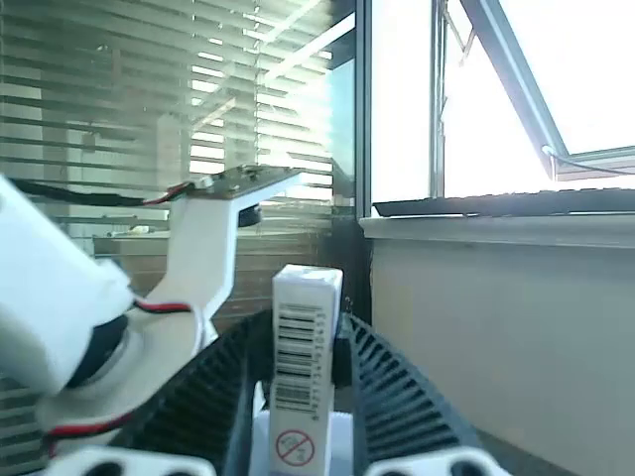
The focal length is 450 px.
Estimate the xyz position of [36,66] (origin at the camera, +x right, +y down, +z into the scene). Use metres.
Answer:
(-0.362, -0.213, 0.552)

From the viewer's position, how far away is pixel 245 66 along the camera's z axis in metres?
0.699

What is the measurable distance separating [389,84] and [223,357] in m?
0.799

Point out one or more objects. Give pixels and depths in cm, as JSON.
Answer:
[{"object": "red circle-and-slash prohibition sign", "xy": [293, 448], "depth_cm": 12.4}, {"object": "black barcode", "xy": [291, 349], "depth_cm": 11.8}, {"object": "small white box", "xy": [303, 367], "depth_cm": 11.8}]

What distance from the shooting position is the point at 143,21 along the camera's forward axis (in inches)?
24.48

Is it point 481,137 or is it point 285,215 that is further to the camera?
point 481,137

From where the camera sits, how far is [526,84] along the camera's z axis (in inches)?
35.95

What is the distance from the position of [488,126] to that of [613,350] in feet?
2.012

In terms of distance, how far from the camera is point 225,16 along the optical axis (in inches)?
26.86

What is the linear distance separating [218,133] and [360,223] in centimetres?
26.1

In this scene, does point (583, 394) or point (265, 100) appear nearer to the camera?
point (583, 394)

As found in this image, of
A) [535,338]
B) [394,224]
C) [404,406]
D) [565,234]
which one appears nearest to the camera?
[404,406]

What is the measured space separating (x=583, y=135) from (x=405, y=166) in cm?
37.6

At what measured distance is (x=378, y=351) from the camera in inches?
4.27

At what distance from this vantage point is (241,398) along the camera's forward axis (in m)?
0.093

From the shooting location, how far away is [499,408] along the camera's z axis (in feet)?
1.805

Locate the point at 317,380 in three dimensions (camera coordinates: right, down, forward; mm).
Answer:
(-3, 38, 118)

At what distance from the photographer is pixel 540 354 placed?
50.3cm
